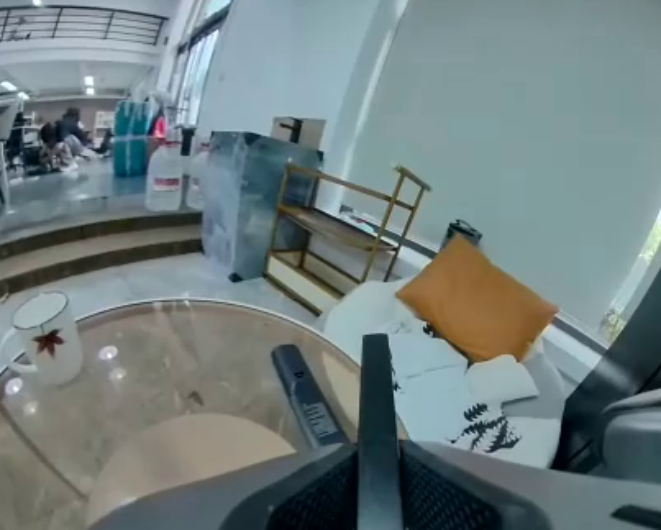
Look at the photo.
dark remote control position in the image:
(304, 396)
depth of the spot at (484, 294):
0.813 metres
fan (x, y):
not visible
